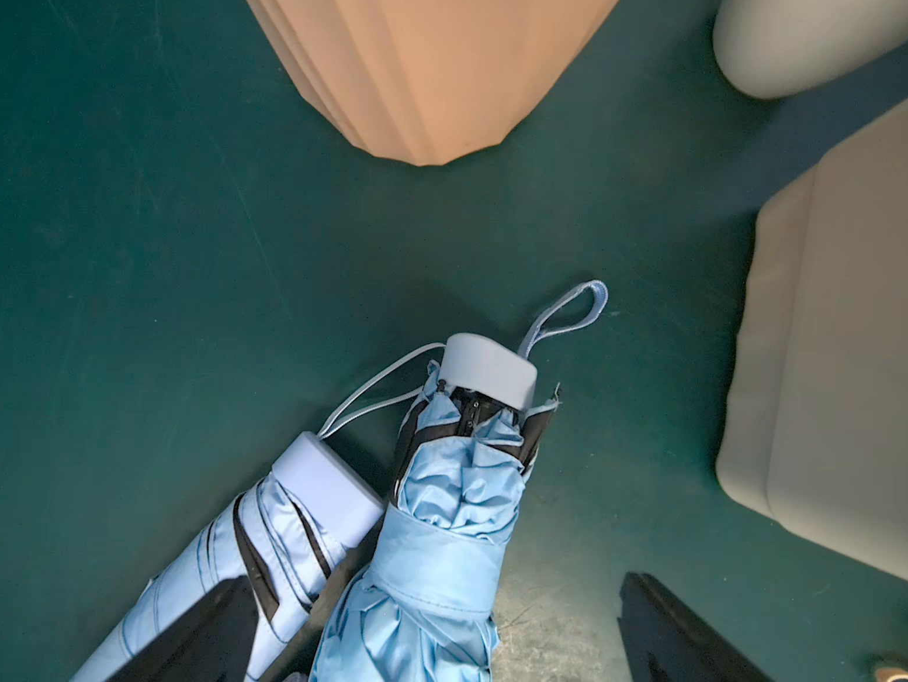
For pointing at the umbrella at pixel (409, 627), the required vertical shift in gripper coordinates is down.
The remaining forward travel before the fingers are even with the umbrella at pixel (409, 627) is 2.8 cm.
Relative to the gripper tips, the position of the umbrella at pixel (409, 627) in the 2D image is lower.
